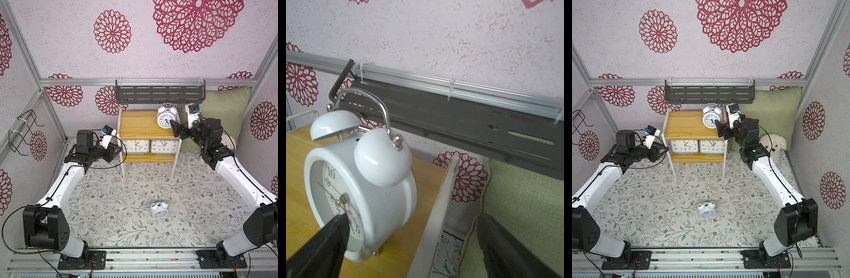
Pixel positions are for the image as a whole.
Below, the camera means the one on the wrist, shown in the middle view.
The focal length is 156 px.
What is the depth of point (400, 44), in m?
0.380
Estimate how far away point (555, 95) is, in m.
0.299
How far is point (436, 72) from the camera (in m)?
0.371
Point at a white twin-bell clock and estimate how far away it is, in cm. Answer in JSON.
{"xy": [361, 192], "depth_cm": 8.7}
